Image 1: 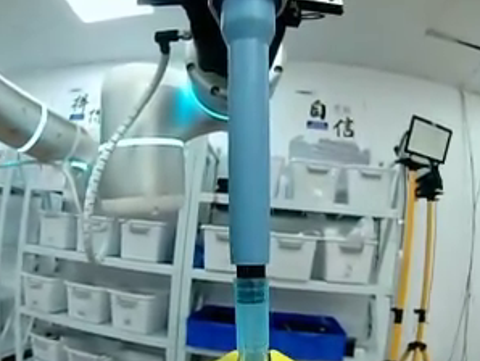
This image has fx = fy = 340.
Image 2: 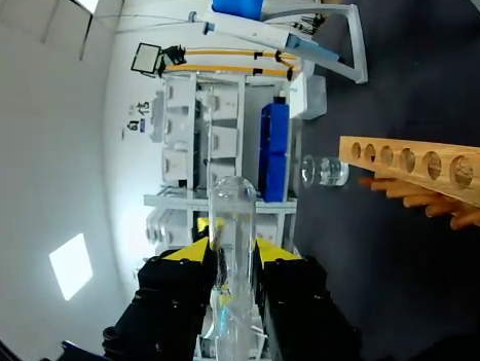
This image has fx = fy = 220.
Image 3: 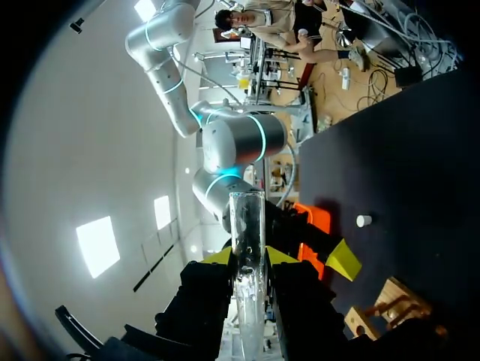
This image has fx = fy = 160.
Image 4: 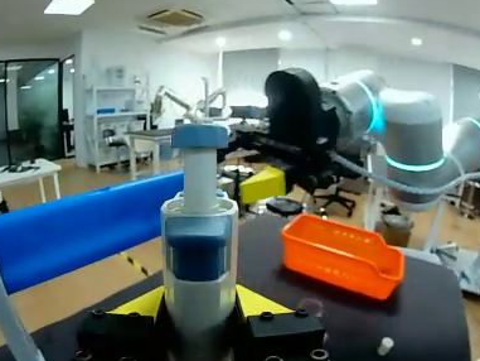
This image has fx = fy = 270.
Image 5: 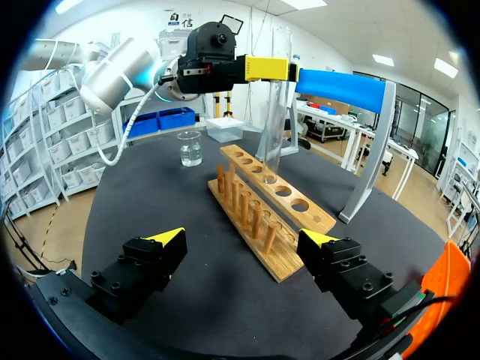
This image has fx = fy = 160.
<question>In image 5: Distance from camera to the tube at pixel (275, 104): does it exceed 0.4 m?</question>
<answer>Nope.</answer>
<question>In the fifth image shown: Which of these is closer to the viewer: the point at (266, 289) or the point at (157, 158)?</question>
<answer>The point at (266, 289).</answer>
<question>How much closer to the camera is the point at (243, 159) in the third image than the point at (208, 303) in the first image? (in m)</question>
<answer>1.94 m.</answer>
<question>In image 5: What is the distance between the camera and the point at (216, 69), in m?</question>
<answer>0.15 m.</answer>
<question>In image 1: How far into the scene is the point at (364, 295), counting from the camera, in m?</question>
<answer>2.12 m.</answer>
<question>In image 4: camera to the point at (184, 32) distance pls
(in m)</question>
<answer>4.48 m.</answer>
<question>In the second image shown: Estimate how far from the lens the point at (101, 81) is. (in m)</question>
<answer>2.03 m.</answer>
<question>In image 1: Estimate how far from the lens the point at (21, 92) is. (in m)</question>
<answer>0.49 m.</answer>
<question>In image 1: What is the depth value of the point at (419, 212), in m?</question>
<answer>2.20 m.</answer>
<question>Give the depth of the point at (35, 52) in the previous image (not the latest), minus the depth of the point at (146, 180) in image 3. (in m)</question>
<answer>1.47 m.</answer>
